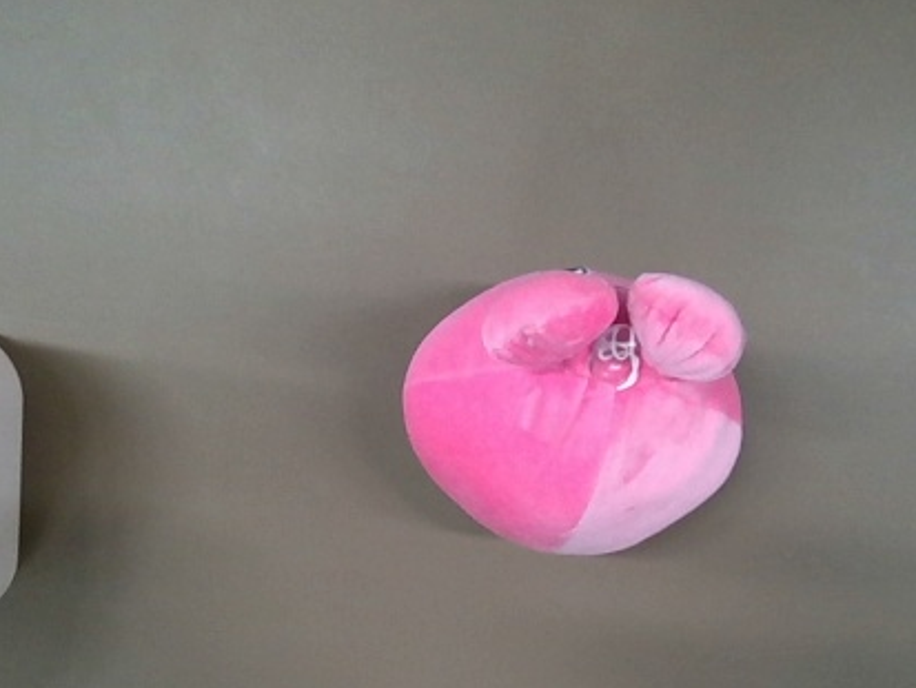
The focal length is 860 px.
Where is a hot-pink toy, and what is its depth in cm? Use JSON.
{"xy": [573, 405], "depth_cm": 39.9}
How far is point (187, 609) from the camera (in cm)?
58.9
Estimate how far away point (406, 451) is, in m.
0.56
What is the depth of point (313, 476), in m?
0.57
